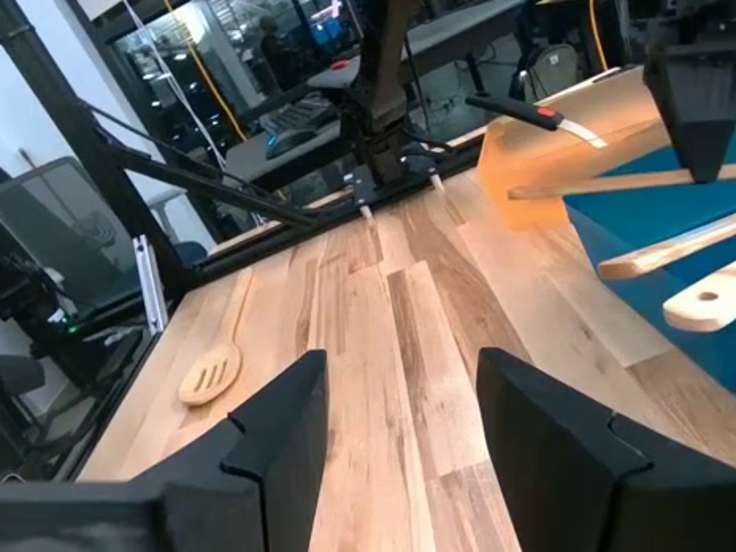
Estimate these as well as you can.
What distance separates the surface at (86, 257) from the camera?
I'd estimate 261.9 centimeters.
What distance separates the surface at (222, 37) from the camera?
I'd estimate 353.9 centimeters.
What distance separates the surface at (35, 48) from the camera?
I'd estimate 65.5 centimeters.
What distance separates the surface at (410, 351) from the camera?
I'd estimate 41.5 centimeters.
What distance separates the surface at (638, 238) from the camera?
I'd estimate 40.3 centimeters.
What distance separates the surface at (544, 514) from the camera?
I'd estimate 7.6 centimeters.
